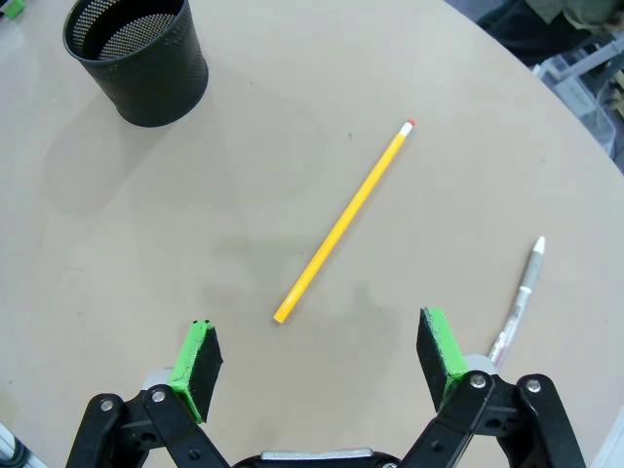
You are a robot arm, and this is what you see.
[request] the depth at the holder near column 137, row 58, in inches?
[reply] 6.2 inches
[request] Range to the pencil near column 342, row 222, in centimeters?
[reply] 24.8 centimeters
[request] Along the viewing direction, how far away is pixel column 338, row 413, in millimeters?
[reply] 241 millimeters
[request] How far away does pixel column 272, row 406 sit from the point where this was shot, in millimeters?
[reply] 235 millimeters
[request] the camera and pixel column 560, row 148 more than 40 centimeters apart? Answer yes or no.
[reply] no
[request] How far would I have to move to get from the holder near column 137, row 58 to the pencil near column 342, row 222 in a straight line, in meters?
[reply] 0.170 meters
